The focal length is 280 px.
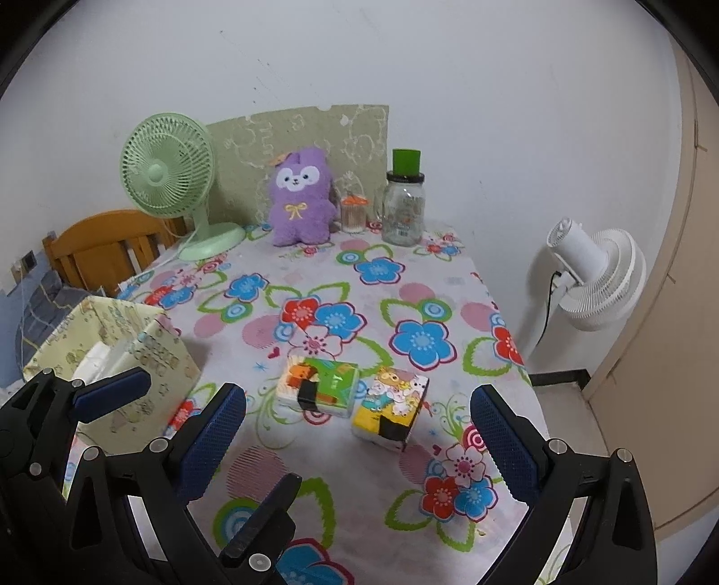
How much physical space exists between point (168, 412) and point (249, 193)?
562 millimetres

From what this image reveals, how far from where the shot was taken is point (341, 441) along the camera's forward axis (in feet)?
0.748

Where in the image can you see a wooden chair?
(103, 243)

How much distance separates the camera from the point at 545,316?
0.640 m

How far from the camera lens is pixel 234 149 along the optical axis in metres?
0.544

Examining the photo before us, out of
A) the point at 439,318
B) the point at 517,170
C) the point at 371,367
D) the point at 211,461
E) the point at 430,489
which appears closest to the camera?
the point at 211,461

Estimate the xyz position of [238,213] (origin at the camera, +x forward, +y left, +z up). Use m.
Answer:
(0.650, 0.310, 0.247)

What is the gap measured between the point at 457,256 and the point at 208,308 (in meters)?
0.449

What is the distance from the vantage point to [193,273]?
0.477m

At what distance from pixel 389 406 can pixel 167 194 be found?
51.0 centimetres

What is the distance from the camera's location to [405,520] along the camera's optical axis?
6.61 inches

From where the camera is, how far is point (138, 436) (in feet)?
0.579

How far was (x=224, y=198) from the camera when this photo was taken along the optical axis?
621 millimetres

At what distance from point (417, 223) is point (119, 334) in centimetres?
53.0

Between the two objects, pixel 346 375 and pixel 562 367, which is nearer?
pixel 346 375

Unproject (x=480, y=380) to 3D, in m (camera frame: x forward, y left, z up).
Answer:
(0.276, -0.135, -0.079)

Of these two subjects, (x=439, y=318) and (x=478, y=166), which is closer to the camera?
(x=439, y=318)

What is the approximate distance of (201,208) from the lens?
1.687 ft
